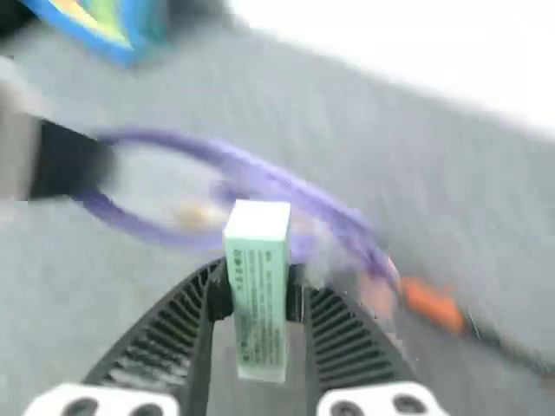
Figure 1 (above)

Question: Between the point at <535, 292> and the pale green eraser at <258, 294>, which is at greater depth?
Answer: point at <535, 292>

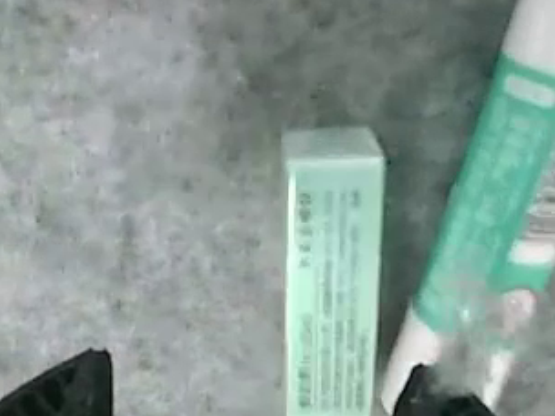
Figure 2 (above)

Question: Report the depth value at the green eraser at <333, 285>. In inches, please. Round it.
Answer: 6

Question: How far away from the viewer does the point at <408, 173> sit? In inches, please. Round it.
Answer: 6

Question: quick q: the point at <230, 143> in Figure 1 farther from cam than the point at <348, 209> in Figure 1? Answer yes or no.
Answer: yes

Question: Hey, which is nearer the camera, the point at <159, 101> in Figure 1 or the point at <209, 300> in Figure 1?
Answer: point at <209, 300> in Figure 1

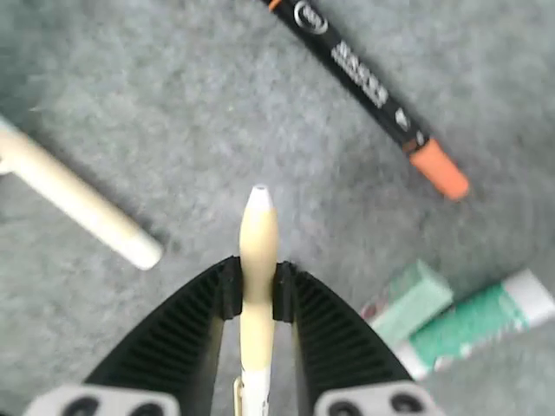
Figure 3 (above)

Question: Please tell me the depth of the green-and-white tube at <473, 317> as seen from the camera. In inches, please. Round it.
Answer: 7

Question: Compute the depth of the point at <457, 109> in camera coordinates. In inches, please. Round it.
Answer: 6

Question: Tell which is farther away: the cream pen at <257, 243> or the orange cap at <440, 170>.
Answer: orange cap

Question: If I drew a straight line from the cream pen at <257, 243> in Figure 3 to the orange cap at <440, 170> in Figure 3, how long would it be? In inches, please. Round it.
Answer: 3

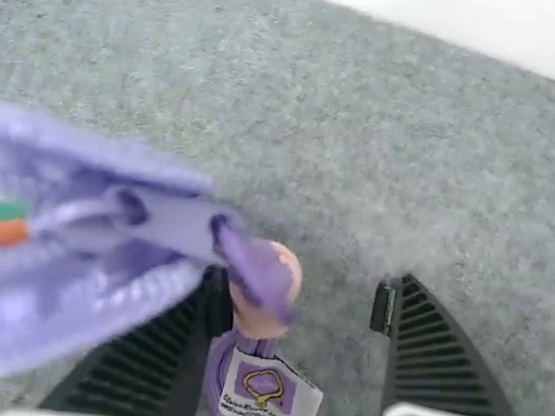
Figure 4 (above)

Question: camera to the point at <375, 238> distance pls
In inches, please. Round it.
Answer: 10

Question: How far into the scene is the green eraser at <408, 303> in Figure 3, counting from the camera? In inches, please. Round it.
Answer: 7

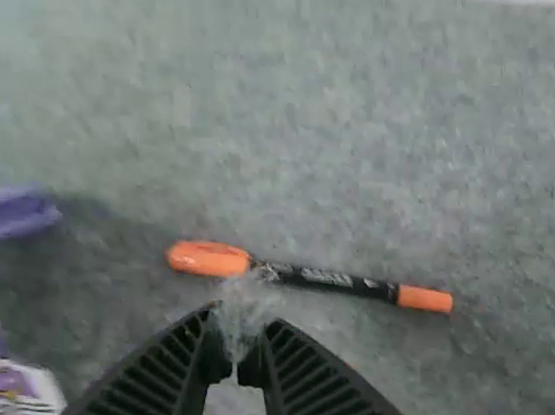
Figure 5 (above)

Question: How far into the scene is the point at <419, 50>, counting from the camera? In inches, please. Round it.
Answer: 13

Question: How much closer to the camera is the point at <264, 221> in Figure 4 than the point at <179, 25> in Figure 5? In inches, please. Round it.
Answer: 4

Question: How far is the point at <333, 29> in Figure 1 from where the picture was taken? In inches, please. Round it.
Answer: 18

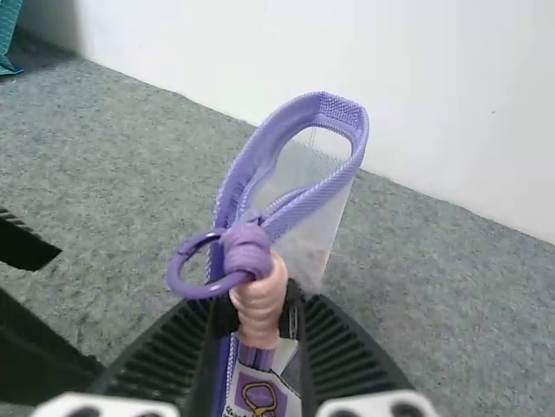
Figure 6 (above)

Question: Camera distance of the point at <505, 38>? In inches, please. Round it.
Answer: 16

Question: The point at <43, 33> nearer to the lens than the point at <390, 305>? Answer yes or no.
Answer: no

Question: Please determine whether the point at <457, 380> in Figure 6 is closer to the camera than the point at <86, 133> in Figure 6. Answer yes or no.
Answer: yes

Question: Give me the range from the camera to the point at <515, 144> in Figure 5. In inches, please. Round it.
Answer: 12

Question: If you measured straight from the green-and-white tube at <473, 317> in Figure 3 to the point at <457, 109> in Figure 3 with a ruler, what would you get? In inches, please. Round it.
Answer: 4

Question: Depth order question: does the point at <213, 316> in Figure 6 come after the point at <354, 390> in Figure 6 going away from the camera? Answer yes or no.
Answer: yes

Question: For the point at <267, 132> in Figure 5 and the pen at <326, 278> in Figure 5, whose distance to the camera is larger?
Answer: point at <267, 132> in Figure 5

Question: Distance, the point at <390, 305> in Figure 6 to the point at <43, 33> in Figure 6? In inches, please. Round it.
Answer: 26

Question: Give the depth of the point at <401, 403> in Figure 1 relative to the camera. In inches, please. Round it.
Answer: 3

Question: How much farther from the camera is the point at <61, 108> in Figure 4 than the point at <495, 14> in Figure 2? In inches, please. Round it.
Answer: 5

